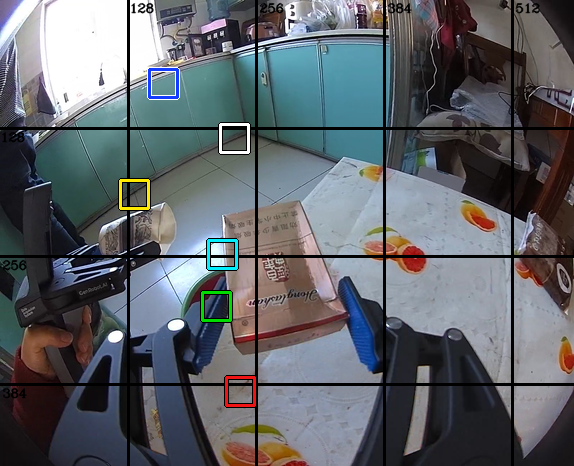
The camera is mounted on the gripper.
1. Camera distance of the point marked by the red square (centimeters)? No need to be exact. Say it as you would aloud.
Fourteen centimetres.
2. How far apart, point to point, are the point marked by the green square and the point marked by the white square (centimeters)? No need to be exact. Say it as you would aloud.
One hundred eighty-six centimetres.
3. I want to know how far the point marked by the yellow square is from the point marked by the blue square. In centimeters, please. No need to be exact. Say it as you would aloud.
Eighty-one centimetres.
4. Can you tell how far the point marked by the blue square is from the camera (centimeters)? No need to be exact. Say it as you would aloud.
One hundred nine centimetres.
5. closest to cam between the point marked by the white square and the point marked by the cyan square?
The point marked by the cyan square.
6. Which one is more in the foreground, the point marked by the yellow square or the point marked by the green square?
The point marked by the green square.
